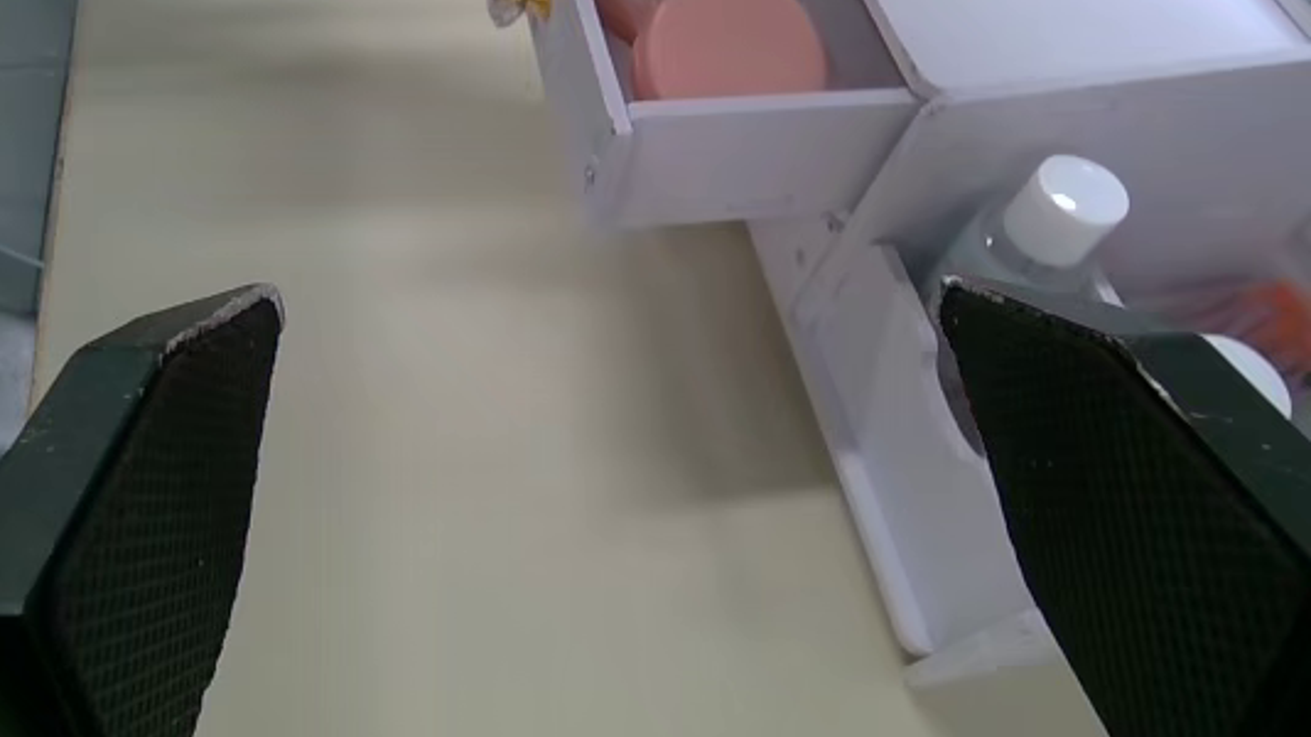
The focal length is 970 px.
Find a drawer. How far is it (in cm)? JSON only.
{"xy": [796, 153], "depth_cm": 24.9}
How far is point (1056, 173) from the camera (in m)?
0.237
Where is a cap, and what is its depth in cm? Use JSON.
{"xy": [1074, 202], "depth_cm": 23.1}
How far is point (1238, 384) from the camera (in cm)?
7.0
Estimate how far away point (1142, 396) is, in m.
0.071
